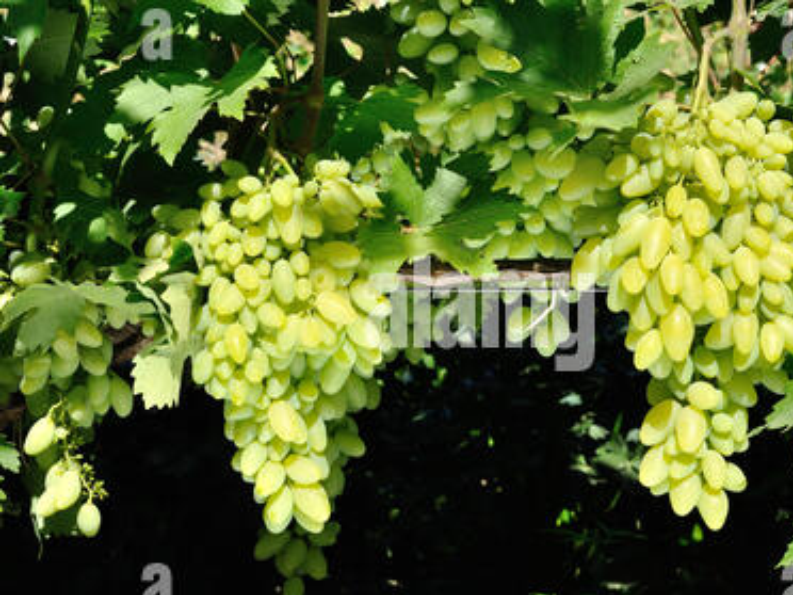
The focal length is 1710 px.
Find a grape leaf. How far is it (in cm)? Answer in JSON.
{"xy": [190, 99], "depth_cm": 122.1}
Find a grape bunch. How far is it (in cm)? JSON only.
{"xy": [290, 340], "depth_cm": 121.4}
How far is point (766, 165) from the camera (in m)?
1.163
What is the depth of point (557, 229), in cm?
125.3
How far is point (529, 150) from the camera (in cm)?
123.3
